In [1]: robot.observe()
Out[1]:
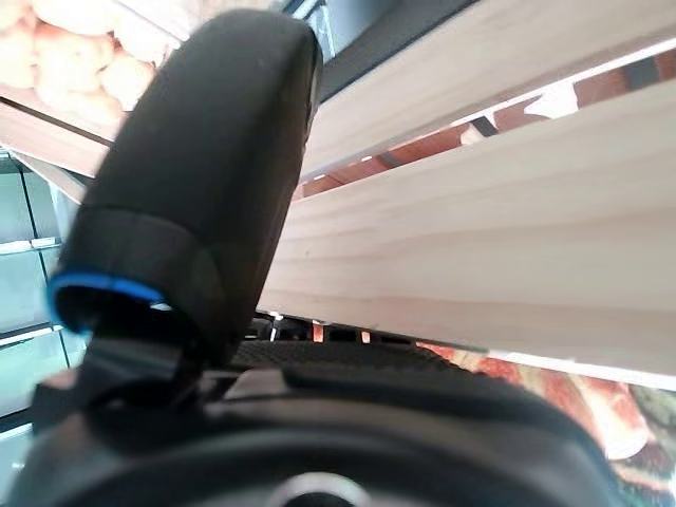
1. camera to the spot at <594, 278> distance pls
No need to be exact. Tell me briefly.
Maybe 56 mm.
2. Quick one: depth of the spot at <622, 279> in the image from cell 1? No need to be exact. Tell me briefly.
Roughly 53 mm.
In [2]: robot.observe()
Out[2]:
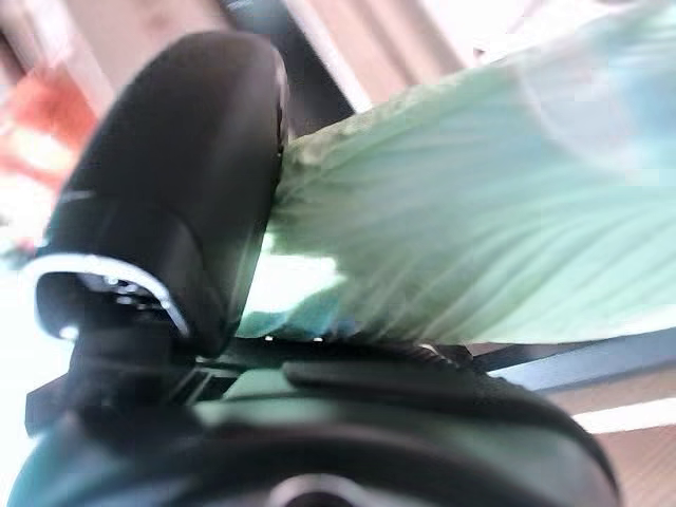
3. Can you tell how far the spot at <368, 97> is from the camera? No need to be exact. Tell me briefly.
About 246 mm from the camera.
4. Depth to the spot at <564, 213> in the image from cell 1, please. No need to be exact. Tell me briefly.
About 61 mm.
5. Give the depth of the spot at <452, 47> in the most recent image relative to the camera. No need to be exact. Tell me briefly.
About 269 mm from the camera.
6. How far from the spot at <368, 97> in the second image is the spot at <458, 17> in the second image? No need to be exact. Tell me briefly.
It comes to 122 mm.
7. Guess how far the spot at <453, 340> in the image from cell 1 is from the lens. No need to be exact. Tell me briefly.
Maybe 73 mm.
